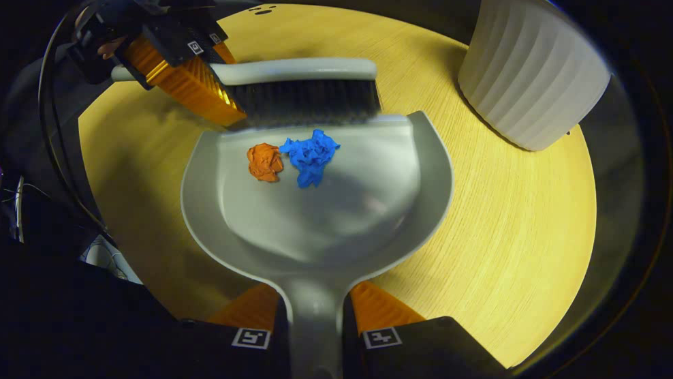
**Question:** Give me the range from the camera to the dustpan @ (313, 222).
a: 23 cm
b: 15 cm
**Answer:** b

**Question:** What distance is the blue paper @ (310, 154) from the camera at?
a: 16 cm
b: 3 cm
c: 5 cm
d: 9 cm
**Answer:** a

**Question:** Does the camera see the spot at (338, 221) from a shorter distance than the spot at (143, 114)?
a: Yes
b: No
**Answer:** a

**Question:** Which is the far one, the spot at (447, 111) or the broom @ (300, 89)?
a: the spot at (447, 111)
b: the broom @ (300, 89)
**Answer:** a

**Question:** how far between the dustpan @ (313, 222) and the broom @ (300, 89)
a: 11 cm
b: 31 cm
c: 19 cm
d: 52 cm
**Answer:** a

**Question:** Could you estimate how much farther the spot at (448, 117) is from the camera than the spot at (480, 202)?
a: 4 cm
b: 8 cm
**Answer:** a

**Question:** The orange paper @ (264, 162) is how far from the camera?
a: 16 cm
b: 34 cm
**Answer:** a

